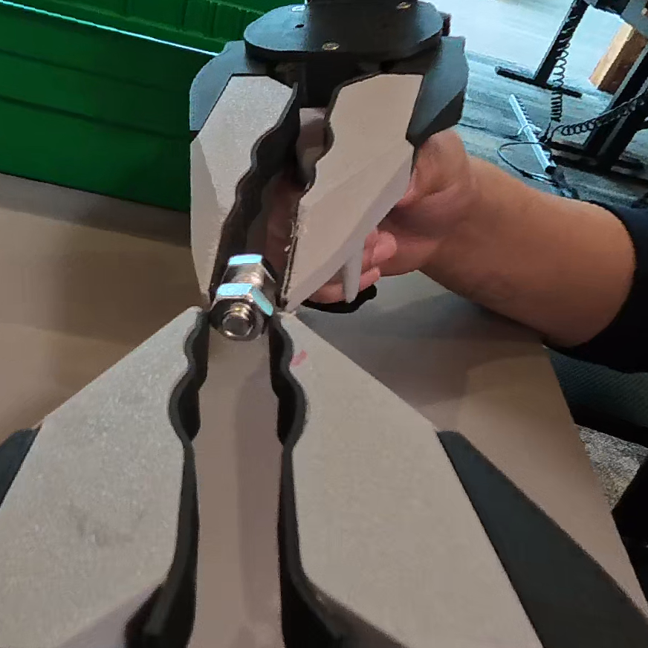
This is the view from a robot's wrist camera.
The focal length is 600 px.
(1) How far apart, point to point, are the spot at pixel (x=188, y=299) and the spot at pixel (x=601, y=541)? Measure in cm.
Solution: about 23.2 centimetres
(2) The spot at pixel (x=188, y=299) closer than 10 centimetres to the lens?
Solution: no
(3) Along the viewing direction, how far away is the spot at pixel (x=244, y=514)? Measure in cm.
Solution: about 23.2 centimetres
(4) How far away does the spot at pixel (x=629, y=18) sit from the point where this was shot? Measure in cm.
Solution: about 268.2 centimetres
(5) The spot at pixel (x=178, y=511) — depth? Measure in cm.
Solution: about 7.7 centimetres
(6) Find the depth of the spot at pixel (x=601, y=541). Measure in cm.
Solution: about 28.5 centimetres
